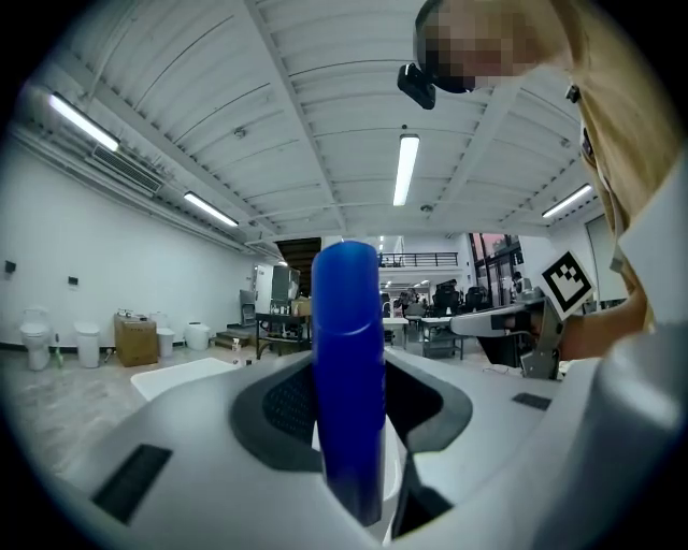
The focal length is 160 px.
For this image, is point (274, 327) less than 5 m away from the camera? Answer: yes
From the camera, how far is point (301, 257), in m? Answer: 4.359
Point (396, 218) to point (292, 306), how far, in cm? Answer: 286.9
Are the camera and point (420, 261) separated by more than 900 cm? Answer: no
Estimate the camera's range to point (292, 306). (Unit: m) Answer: 3.268
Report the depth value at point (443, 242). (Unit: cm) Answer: 549.1
